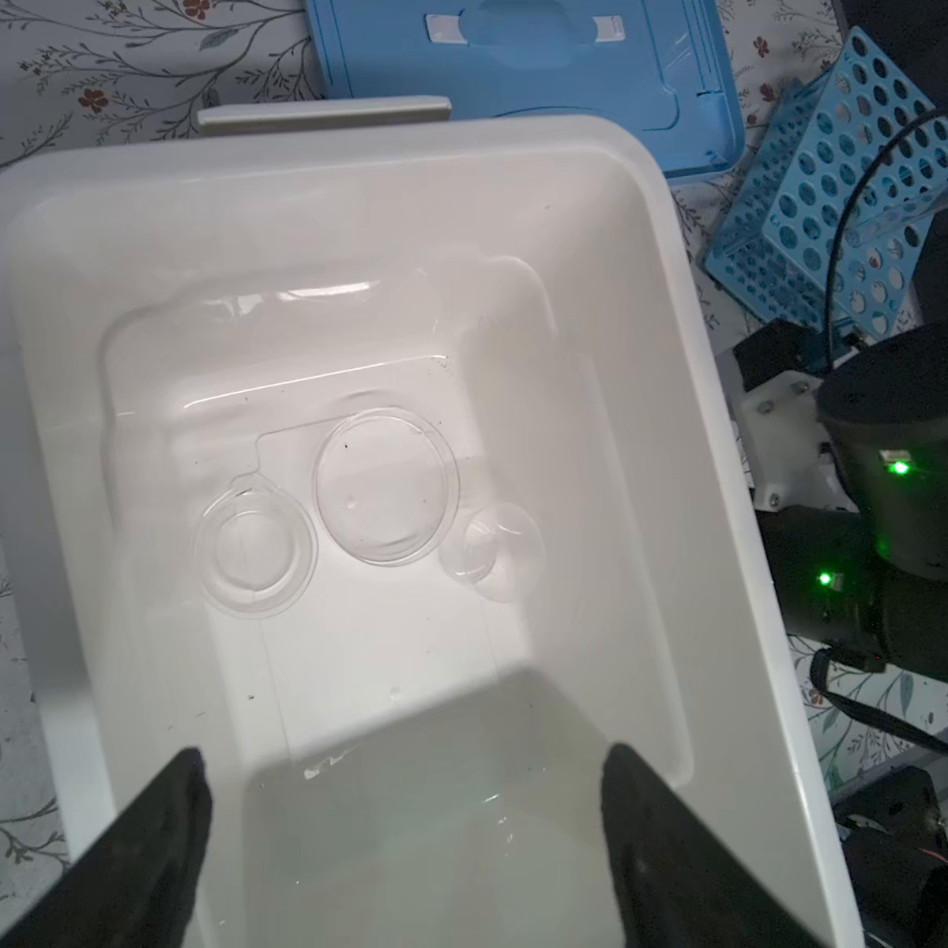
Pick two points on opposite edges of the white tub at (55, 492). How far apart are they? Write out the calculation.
True span ~ 23.5 cm
Opposite edges: (24, 647), (745, 485)
Apparent span = sqrt((745 - 24)**2 + (647 - 485)**2) = 739 px
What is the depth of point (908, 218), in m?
0.369
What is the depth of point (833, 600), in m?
0.217
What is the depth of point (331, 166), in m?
0.169
